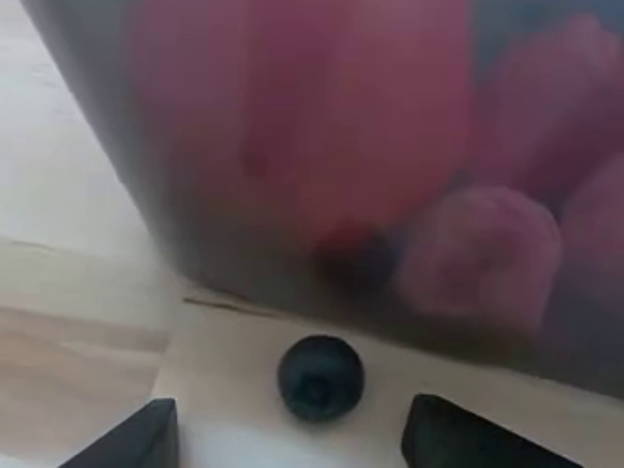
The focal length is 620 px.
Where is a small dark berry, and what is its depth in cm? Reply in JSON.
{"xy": [321, 376], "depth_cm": 10.6}
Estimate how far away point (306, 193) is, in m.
0.08
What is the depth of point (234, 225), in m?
0.09
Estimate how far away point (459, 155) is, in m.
0.06
